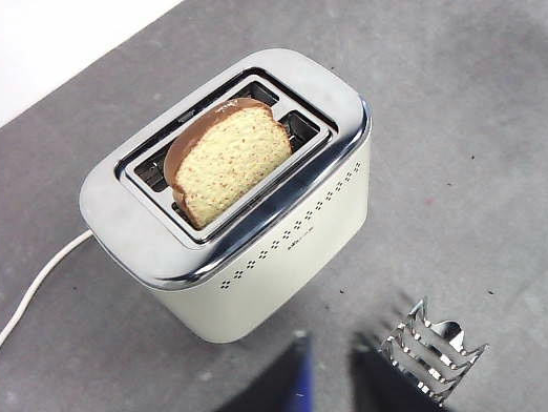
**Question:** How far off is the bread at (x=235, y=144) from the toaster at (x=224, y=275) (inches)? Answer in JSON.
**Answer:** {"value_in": 4}

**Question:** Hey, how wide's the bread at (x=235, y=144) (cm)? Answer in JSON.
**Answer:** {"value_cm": 7}

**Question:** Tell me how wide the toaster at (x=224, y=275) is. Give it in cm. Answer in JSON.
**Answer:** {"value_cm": 25}

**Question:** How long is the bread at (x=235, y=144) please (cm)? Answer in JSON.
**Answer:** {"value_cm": 10}

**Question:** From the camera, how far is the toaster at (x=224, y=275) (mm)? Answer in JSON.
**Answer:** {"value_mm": 382}

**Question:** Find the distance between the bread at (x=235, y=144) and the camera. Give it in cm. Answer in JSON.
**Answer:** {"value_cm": 38}

